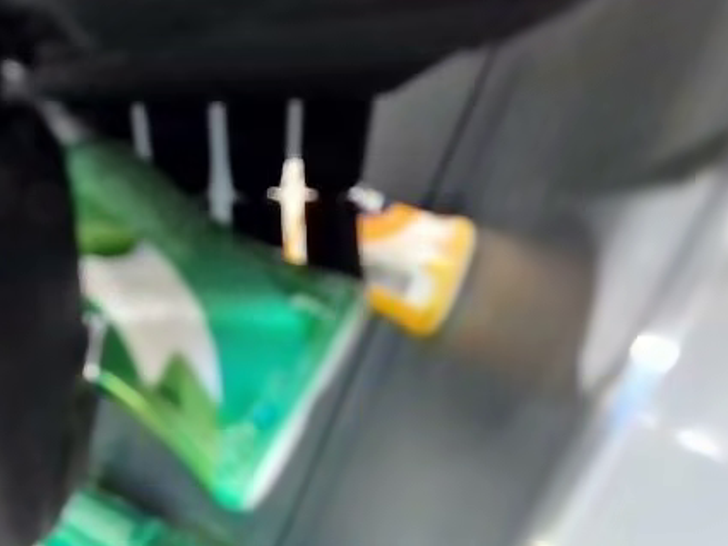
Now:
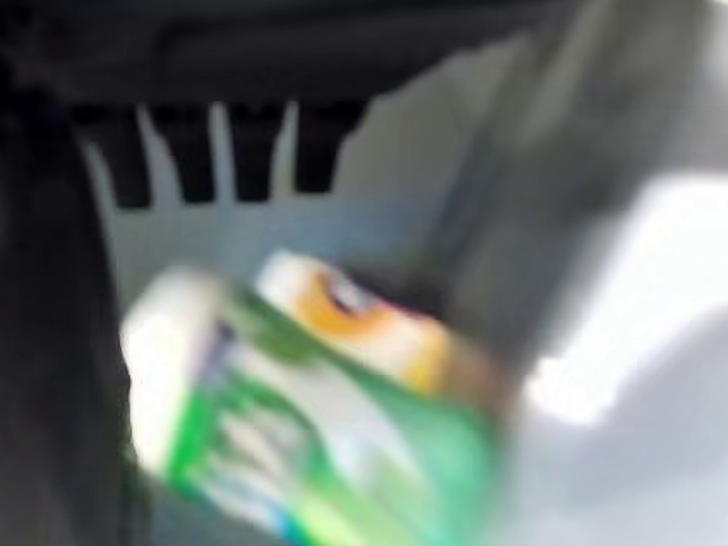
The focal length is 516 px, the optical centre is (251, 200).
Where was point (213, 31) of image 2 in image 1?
on the gripper
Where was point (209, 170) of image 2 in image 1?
on the gripper
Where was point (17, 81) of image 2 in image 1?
on the gripper
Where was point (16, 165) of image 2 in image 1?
on the gripper
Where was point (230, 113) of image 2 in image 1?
on the gripper
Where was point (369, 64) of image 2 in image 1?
on the gripper
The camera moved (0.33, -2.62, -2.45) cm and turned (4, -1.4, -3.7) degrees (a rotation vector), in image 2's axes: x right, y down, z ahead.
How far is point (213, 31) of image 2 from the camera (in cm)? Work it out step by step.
Same point in image 1: it moves with the camera, so can't triangulate
Estimated depth ~ 5.6 cm
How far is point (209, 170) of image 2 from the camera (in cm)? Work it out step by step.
Same point in image 1: it moves with the camera, so can't triangulate
Estimated depth ~ 13.5 cm
